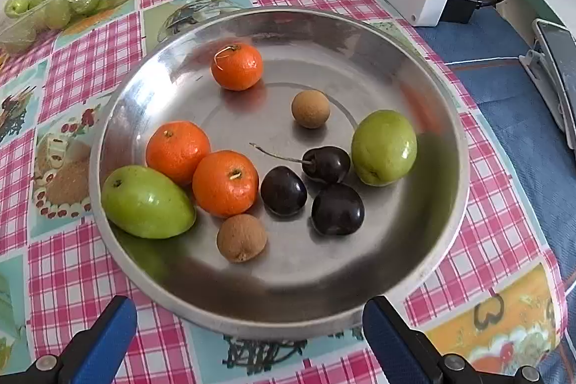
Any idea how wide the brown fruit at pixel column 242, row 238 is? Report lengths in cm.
2.7 cm
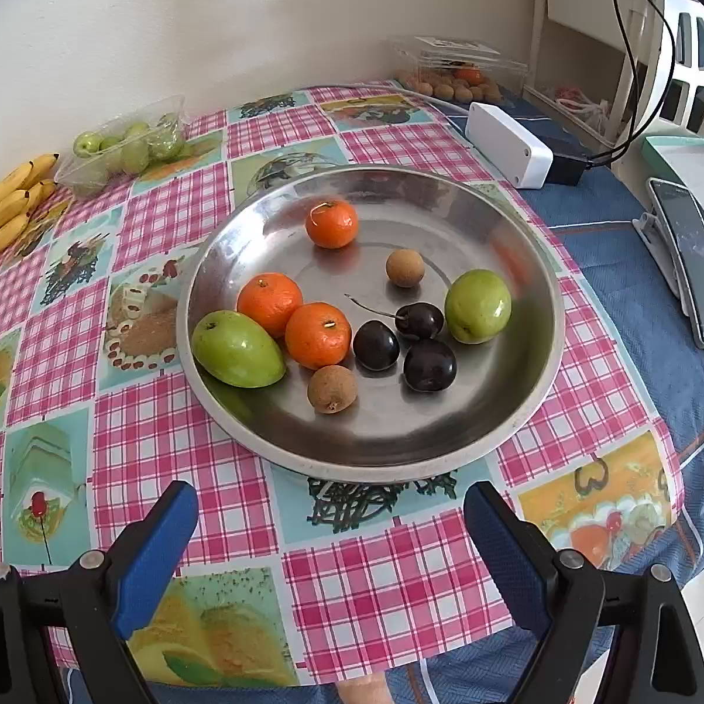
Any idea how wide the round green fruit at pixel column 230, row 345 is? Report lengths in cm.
3.6 cm
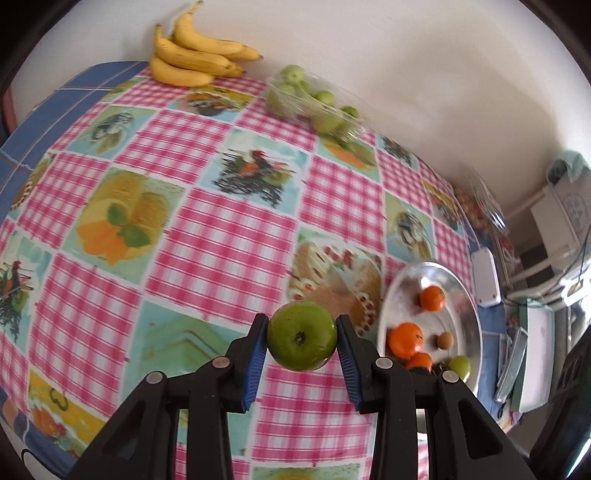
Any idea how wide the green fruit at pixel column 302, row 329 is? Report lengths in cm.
3.4 cm
